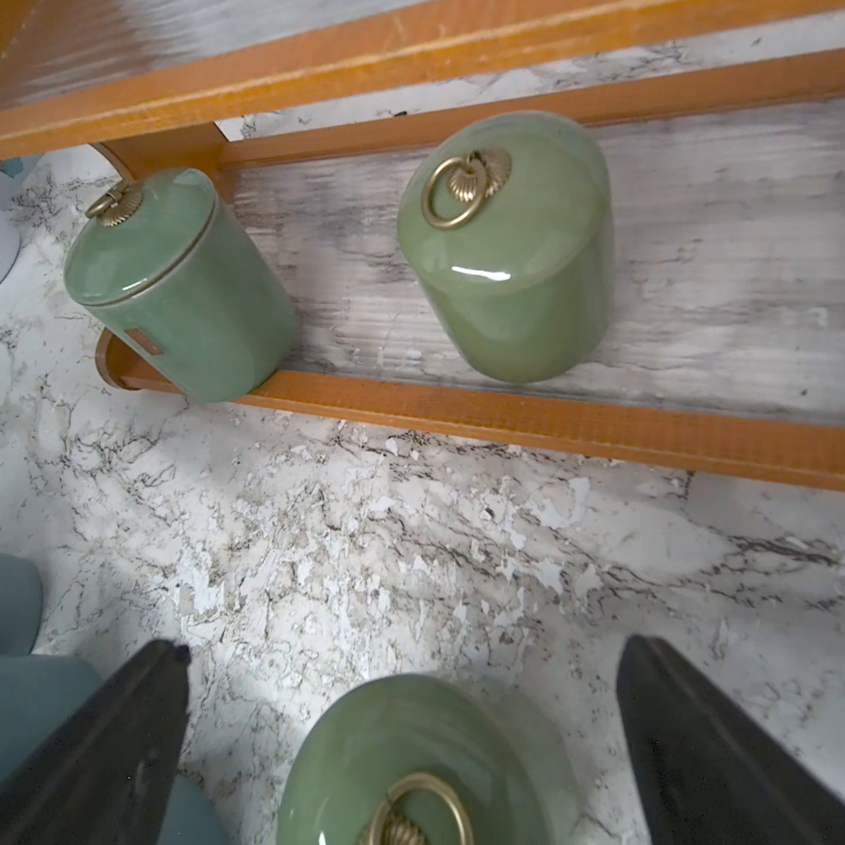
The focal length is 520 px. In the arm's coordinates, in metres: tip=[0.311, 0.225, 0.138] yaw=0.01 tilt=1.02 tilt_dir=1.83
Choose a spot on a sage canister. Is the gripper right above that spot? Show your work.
Sage canister: at (415, 753)
Spot straight below the gripper: (514, 681)
Offset right in the picture ~ -0.009 m
Offset up in the picture ~ -0.015 m
Picture right, in the arm's axes = (cos(yaw), sin(yaw)) = (cos(0.01), sin(0.01)) = (1.000, 0.010)
Picture up, in the arm's axes = (-sin(yaw), cos(yaw)) = (-0.010, 1.000)
Move = offset right * picture right + offset up * picture up = -0.009 * (1.000, 0.010) + (-0.015) * (-0.010, 1.000) = (-0.009, -0.015) m
Target = tip + move = (0.311, 0.225) + (-0.009, -0.015) = (0.302, 0.210) m
Length of the move = sqrt((-0.009)**2 + (-0.015)**2) = 0.017 m
Lined up (within 0.02 m)? 0.017 < 0.02, so yes
